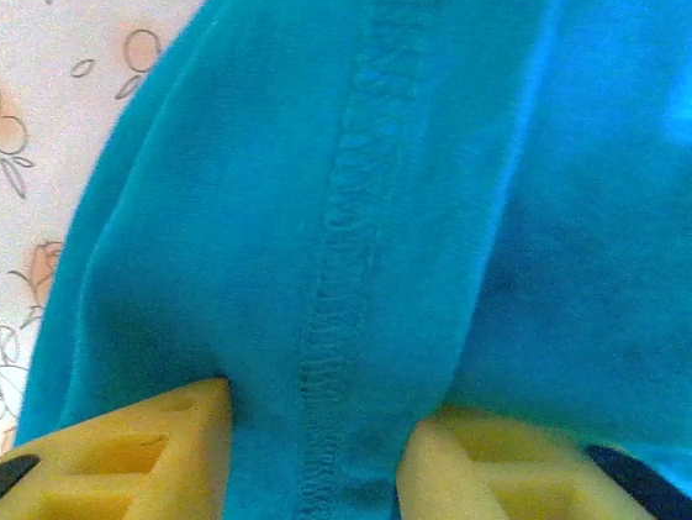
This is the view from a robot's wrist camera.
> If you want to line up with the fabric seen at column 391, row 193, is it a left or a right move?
Going by the photo, right.
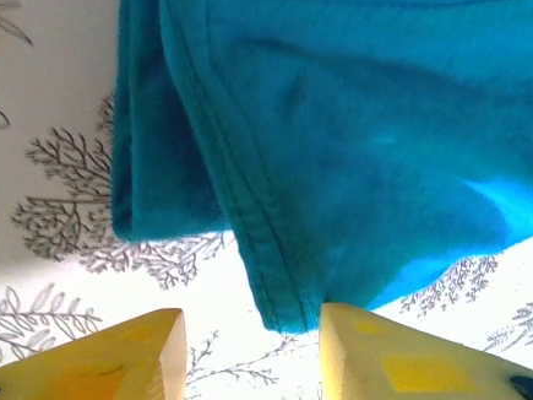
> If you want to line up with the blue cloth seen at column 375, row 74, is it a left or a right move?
Going by the photo, right.
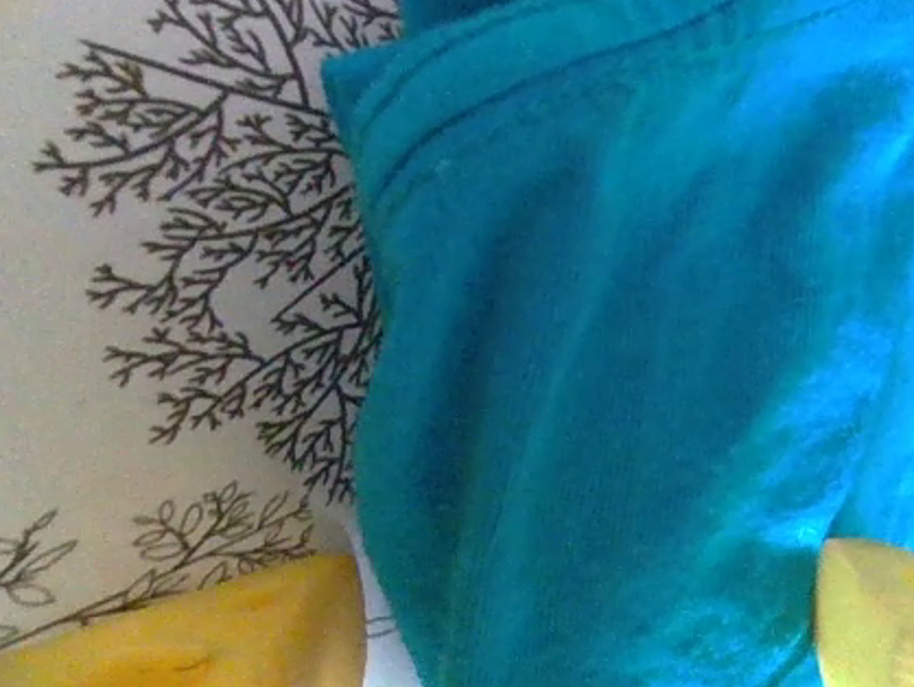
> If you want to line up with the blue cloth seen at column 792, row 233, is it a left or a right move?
Going by the photo, right.
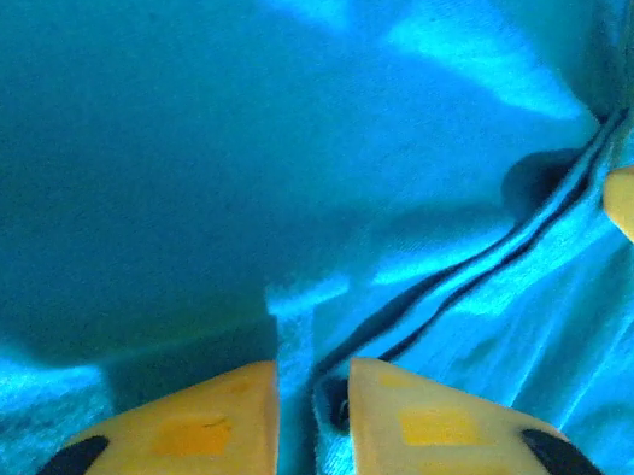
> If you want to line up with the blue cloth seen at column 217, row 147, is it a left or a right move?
Going by the photo, left.
